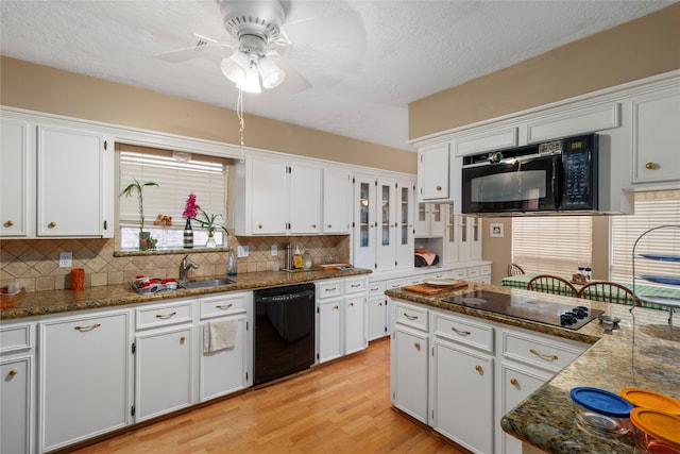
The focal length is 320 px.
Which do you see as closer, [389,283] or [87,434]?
[87,434]

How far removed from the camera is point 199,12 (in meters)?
1.70

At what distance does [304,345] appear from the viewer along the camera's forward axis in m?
3.20

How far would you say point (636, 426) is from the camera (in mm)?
783

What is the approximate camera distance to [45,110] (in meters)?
2.32

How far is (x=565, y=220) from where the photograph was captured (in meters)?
4.87

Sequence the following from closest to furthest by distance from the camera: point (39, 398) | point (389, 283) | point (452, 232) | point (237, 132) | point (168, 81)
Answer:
point (39, 398) < point (168, 81) < point (237, 132) < point (389, 283) < point (452, 232)

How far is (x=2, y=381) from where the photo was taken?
1923mm

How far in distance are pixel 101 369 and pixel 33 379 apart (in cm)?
34

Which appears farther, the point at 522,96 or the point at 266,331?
the point at 266,331

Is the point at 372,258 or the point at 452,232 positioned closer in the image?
the point at 372,258

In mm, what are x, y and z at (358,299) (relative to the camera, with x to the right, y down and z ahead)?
(213, 826, 3686)

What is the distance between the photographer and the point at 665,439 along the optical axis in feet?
2.36

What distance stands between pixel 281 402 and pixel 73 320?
164cm

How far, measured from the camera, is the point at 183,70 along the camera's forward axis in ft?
7.80

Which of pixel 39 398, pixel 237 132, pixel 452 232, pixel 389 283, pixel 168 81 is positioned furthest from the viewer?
pixel 452 232

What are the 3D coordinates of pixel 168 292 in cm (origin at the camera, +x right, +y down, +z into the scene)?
(-131, 50, 246)

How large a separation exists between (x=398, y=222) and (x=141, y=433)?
3.52 m

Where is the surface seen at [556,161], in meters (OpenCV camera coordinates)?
(1.34, -0.41, 2.00)

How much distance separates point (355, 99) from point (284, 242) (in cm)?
180

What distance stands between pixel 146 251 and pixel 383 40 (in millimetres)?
2599

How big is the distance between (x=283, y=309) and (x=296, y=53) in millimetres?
2127

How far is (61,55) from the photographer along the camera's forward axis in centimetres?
220
